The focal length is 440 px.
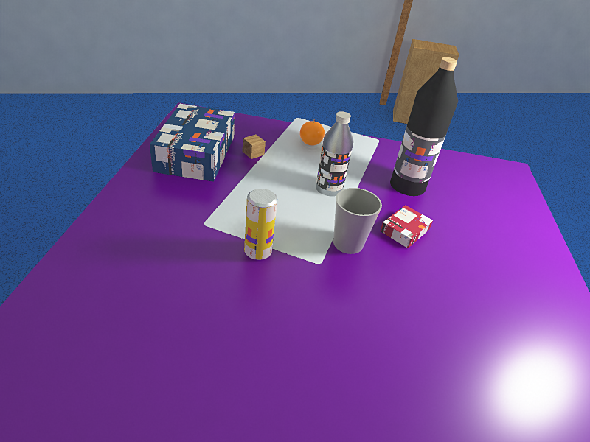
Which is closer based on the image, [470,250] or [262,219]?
[262,219]

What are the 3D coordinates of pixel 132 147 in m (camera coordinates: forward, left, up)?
(2.563, 0.941, 0.425)

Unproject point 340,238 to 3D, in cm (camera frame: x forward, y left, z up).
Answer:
(85.9, -8.8, -3.4)

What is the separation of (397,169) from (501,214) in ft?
0.88

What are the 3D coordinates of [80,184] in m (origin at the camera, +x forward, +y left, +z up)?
(2.248, 1.091, 0.185)

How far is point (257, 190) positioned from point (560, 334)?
1.940 ft

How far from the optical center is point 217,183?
101.2 centimetres

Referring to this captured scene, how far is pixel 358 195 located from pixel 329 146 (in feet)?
0.47

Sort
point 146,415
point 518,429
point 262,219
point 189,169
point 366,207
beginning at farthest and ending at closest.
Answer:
point 189,169 > point 366,207 > point 262,219 > point 518,429 > point 146,415

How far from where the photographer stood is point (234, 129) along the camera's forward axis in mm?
1212

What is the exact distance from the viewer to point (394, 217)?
37.05 inches

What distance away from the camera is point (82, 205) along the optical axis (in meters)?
2.13

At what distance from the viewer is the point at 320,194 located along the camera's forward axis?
1.02 meters

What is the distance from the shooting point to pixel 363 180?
1.09 m

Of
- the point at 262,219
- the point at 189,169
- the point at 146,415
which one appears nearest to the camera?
the point at 146,415

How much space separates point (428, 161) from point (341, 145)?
212 millimetres

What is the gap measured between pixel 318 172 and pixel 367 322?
1.272 ft

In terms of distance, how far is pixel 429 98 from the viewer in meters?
0.92

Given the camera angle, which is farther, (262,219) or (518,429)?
(262,219)

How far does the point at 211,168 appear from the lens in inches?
39.00

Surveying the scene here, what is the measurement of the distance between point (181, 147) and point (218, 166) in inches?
4.09

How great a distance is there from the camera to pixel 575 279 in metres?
0.89

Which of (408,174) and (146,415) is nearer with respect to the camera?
(146,415)
